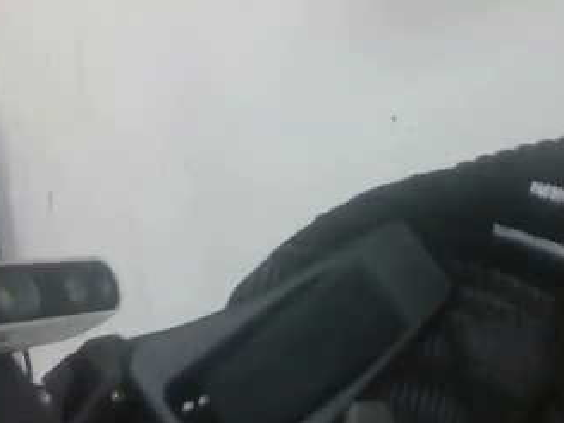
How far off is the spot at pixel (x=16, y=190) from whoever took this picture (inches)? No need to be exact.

32 in

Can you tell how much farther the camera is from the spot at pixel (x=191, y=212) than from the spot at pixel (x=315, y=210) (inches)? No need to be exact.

4 in

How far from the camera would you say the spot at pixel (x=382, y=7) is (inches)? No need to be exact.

20 in

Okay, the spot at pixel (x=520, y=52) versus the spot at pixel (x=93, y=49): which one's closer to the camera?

the spot at pixel (x=520, y=52)

